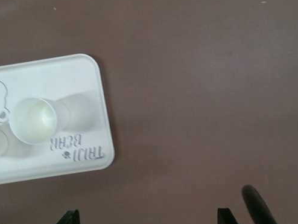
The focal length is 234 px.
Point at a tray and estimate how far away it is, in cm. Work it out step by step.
Position in the image: (84, 78)
Opposite edges: (26, 62), (43, 177)
Apparent size = sqrt((43 - 26)^2 + (177 - 62)^2) = 116 px
Physical size ≈ 22.5 cm
Depth = focal length * physical size / apparent size = 234 * 22.5 / 116 = 45.4 cm
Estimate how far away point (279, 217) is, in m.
0.484
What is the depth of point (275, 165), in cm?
46.9
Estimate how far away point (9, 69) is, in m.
0.435
